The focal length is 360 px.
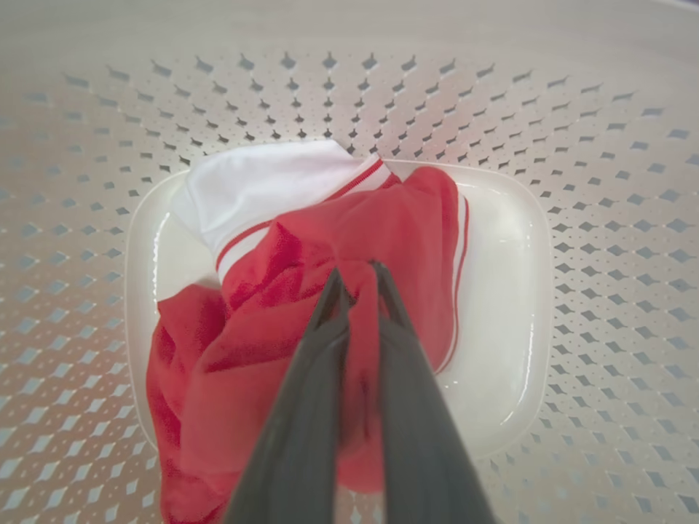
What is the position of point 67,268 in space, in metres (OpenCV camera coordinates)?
(-0.128, 0.003, 0.166)

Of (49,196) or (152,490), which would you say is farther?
(152,490)

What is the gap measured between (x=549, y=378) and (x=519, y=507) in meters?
0.08

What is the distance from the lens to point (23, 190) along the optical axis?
13.4cm

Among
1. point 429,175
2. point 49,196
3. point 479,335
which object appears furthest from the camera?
point 479,335

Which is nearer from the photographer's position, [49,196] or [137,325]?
[49,196]

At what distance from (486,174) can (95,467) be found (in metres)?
0.26

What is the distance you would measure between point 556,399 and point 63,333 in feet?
0.88

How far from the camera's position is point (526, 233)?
0.752ft

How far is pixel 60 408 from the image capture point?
0.540 ft

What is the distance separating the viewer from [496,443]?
231 millimetres

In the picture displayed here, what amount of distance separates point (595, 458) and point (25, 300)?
28.0 centimetres

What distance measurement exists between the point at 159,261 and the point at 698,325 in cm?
27.6

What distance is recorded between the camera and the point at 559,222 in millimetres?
208

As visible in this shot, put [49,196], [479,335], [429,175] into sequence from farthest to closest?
[479,335] > [429,175] > [49,196]

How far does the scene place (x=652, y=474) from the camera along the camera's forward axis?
15.5cm

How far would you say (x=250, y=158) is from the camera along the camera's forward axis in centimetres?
20.1

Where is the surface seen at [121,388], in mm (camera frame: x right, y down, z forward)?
(-123, 68, 199)

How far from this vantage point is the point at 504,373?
0.786 feet

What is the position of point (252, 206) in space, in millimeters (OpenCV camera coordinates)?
(-56, -32, 208)

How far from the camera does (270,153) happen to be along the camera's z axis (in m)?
0.20

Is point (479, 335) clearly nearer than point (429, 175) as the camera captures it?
No

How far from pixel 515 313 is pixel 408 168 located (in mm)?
120
